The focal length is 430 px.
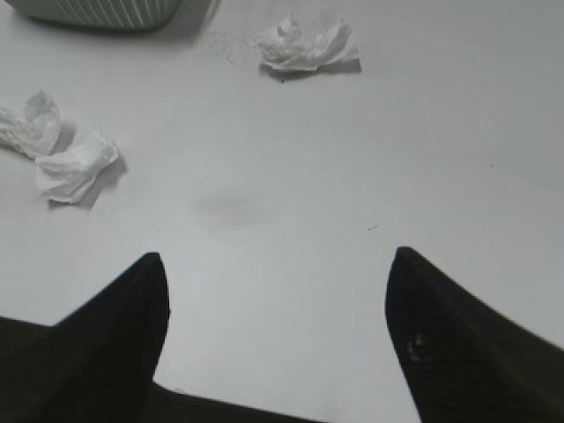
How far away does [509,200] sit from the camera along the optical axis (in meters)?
0.353

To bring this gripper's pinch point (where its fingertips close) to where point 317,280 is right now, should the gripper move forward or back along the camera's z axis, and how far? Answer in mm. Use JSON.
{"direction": "forward", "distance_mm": 203}

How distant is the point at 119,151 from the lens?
0.385 meters

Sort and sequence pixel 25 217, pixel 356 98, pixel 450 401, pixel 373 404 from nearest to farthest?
pixel 450 401 → pixel 373 404 → pixel 25 217 → pixel 356 98

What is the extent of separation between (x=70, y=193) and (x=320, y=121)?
0.728 ft

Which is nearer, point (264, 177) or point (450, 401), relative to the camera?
point (450, 401)

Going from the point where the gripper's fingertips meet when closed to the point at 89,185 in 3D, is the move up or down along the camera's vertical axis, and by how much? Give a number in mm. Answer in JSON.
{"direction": "up", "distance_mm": 34}

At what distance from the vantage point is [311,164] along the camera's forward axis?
1.226ft

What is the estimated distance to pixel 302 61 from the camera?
1.338 ft

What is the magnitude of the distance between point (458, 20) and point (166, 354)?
419 mm

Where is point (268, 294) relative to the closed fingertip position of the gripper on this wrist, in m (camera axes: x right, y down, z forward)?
(-0.010, 0.048, 0.199)

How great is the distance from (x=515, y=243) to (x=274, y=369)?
205mm

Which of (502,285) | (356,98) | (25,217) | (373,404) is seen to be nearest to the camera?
(373,404)

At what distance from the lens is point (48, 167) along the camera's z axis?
0.347 meters

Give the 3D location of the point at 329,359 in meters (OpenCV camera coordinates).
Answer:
(0.031, 0.113, 0.297)

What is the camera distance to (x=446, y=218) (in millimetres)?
346

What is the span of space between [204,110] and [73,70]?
0.144 metres

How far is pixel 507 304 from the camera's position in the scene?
31.2 centimetres

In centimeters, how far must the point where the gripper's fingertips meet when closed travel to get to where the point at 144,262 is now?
3.7

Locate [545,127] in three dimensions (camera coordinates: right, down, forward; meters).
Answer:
(0.232, -0.060, 0.386)

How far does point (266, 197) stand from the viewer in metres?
0.359

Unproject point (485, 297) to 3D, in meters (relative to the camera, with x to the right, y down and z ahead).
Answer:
(0.146, 0.074, 0.315)

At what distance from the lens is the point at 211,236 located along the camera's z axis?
0.344 m

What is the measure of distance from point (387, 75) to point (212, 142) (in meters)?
0.180

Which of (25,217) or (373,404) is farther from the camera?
(25,217)

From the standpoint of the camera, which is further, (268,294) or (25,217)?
(25,217)

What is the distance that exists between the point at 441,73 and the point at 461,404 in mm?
390
